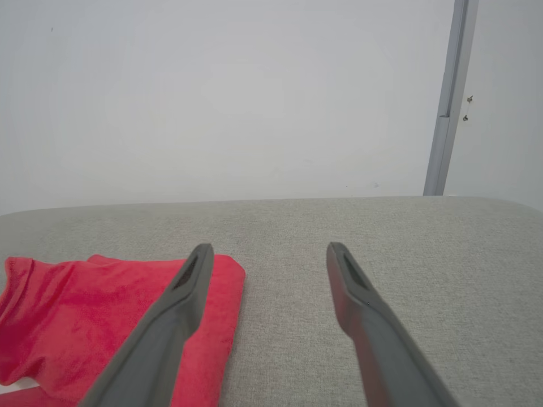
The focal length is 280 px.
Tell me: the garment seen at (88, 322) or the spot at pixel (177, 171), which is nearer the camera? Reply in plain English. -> From the camera's viewpoint, the closer of the garment seen at (88, 322) and the spot at pixel (177, 171) is the garment seen at (88, 322).
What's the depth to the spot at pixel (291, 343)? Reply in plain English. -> The spot at pixel (291, 343) lies at roughly 23.0 cm from the camera.
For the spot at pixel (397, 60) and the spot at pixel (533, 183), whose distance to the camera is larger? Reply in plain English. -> Of the spot at pixel (397, 60) and the spot at pixel (533, 183), the one farther from the camera is the spot at pixel (533, 183).
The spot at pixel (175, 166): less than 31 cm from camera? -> no
